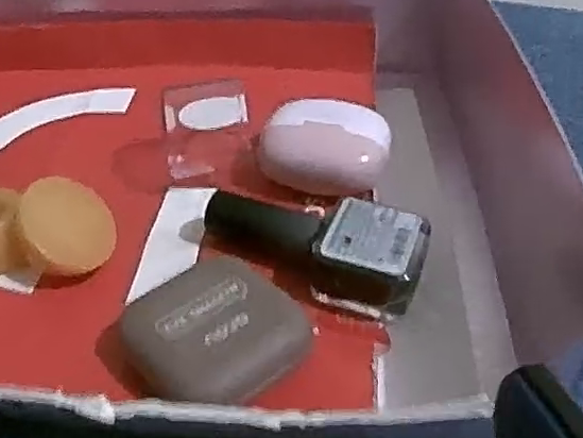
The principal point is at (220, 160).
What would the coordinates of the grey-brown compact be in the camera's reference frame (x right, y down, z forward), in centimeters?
[-0.1, 4.1, 18.1]
